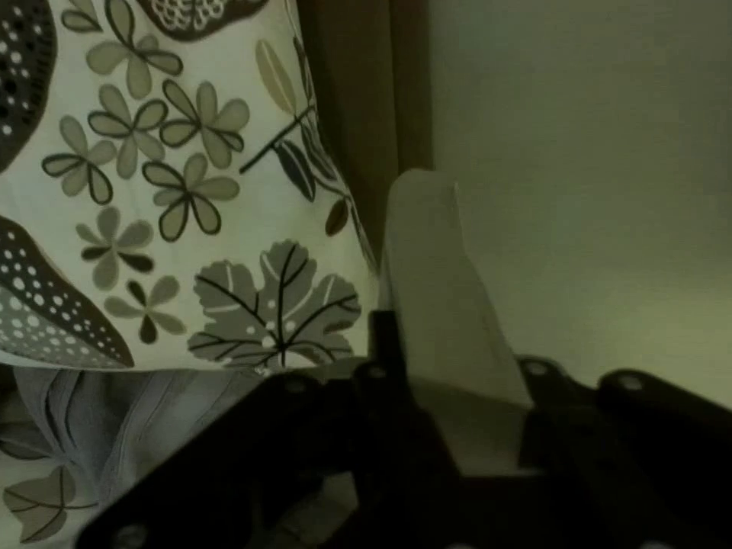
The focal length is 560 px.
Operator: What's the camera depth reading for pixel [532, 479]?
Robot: 3.8 inches
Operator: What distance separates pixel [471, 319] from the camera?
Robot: 5.7 inches
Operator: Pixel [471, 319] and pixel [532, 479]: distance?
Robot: 2.1 inches
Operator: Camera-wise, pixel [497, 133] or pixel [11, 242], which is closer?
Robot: Pixel [11, 242]
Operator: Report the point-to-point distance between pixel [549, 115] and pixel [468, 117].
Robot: 3.2 inches
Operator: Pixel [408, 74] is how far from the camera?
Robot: 22.0 inches
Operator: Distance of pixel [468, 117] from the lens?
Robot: 24.3 inches
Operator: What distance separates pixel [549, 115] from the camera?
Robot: 23.3 inches
